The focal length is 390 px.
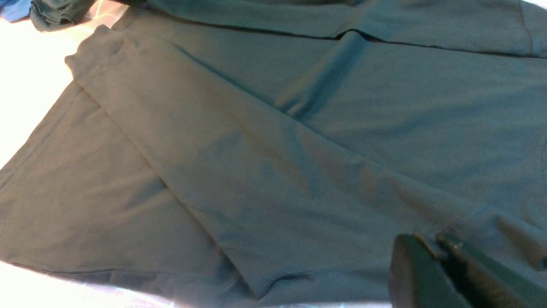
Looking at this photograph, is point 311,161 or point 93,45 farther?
point 93,45

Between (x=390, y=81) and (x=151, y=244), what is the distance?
30.6 centimetres

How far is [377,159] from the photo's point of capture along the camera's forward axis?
0.385 meters

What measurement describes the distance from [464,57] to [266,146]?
9.41 inches

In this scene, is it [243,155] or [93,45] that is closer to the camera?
[243,155]

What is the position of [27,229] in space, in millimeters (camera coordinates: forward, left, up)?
(426, 279, -75)

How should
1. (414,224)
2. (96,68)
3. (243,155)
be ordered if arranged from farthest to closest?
1. (96,68)
2. (243,155)
3. (414,224)

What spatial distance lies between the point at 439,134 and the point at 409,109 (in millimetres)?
42

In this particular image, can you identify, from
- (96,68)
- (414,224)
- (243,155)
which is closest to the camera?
(414,224)

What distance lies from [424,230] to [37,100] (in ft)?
1.716

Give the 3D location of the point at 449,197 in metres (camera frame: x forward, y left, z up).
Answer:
(0.350, -0.151, -0.033)

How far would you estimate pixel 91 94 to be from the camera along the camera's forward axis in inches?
20.48

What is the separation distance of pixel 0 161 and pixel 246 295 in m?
0.379

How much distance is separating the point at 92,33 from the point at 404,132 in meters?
0.486

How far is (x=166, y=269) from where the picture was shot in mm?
370

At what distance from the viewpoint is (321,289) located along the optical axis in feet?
1.088

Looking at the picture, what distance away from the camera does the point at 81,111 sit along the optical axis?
0.509 meters

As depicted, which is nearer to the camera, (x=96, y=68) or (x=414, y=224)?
(x=414, y=224)

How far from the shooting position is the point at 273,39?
0.506 m

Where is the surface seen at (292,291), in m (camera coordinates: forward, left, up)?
(0.336, -0.010, -0.112)

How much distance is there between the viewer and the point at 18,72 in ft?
1.906

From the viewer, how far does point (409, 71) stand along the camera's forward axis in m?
0.434

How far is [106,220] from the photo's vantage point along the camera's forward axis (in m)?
0.412
